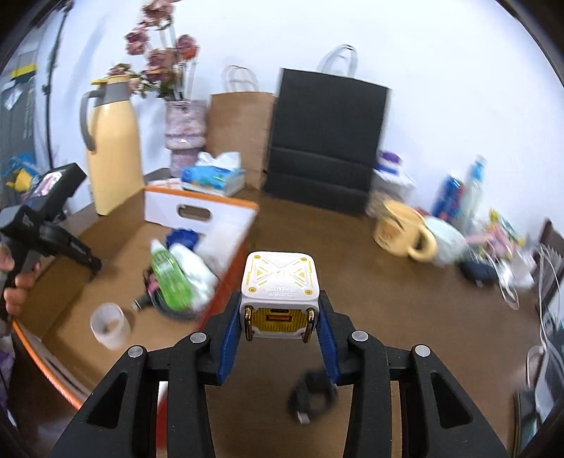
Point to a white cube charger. (280, 282)
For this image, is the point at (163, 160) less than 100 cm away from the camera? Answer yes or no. Yes
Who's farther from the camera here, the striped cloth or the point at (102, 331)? No striped cloth in view
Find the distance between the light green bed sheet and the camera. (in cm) Light green bed sheet not visible
